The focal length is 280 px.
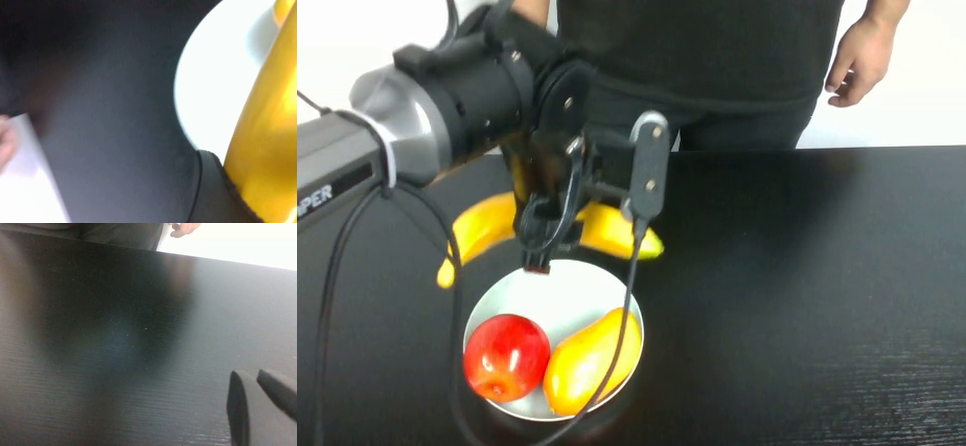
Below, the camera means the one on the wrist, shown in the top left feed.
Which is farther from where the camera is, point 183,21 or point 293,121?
point 183,21

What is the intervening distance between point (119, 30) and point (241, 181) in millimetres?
211

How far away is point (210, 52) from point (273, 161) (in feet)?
0.583

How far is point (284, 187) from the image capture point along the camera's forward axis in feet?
0.294

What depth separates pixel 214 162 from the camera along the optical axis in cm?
9.9

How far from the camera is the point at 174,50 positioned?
26.1 cm

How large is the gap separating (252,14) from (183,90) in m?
0.089

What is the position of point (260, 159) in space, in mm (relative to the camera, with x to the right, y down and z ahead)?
(36, 14, 89)

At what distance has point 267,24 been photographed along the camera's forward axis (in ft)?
0.741

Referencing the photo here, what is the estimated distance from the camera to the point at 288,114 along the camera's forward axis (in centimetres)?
8.3

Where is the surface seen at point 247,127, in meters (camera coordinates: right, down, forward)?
(0.033, 0.004, 0.092)

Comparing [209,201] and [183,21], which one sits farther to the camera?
[183,21]

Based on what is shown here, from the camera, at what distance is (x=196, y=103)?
0.280 m

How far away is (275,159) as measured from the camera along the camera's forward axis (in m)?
0.088

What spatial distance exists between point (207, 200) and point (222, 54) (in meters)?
0.197

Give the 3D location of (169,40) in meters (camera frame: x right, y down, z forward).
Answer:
(0.021, -0.068, 0.258)

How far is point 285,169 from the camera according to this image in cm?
8.8

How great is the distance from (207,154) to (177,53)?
168 millimetres

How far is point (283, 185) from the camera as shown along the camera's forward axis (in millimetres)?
89

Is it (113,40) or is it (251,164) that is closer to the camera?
(251,164)
